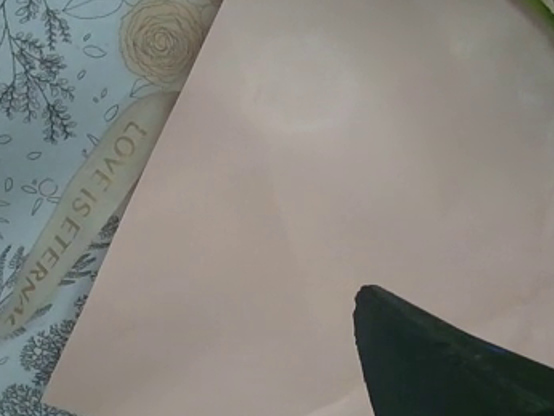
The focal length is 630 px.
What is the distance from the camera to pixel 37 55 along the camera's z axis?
0.26 meters

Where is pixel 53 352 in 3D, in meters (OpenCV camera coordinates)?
(-0.110, 0.072, 0.297)

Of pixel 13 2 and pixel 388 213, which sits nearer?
pixel 13 2

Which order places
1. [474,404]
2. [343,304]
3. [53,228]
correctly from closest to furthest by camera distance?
[474,404], [53,228], [343,304]

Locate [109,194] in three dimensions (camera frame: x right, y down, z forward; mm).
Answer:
(-77, -6, 283)

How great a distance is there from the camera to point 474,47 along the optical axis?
12.20 inches

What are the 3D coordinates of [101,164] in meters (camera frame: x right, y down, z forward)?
(-0.080, -0.020, 0.280)

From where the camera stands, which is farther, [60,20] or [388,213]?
[388,213]

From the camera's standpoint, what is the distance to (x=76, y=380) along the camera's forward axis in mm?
299

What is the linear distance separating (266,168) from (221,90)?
0.139 feet

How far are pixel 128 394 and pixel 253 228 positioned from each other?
106 millimetres

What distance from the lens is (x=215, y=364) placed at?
31.6 cm

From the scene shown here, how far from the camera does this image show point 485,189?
1.081ft

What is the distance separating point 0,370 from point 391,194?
0.691 ft

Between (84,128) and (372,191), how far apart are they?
0.461ft

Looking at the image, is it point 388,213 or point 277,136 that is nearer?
point 277,136

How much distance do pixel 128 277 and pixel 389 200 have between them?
0.433ft

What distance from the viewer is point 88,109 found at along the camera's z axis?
0.27m

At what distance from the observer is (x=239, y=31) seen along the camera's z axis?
0.28 meters

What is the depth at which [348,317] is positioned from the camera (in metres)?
0.33

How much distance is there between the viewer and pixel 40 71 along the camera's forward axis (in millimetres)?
265

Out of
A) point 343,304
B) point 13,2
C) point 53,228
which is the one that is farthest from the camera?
point 343,304

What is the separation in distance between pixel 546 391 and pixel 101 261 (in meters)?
0.23
